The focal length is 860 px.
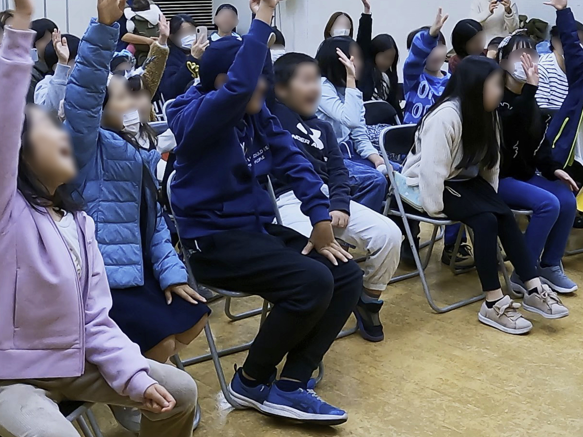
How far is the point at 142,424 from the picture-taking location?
2.08 metres

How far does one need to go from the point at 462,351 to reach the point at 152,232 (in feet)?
4.72

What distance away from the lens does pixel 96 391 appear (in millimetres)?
1967

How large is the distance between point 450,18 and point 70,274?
286 inches

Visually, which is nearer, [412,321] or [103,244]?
[103,244]

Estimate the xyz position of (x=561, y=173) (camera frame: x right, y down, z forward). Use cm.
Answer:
(132, -22, 420)

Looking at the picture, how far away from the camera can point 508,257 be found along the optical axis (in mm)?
3826

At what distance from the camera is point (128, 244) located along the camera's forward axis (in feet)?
8.04

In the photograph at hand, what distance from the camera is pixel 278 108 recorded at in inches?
128

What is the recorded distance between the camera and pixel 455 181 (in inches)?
149

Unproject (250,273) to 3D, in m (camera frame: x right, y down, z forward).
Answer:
(-0.13, 0.18, 2.75)

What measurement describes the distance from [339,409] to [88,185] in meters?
1.08

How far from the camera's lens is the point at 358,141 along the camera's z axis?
4.23 meters

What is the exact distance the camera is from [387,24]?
9153 millimetres

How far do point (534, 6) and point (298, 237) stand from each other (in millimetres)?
5804

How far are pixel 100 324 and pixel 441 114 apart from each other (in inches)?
82.9

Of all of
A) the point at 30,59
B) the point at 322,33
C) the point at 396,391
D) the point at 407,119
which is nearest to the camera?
the point at 30,59

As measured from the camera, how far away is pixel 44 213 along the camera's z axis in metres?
1.88

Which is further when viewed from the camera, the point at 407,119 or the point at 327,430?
the point at 407,119

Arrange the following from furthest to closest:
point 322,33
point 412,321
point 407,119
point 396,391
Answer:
point 322,33 → point 407,119 → point 412,321 → point 396,391

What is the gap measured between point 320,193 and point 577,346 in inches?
50.1

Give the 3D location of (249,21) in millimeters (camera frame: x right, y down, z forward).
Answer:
(-514, -2393, 10451)

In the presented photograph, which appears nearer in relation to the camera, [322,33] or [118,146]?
[118,146]
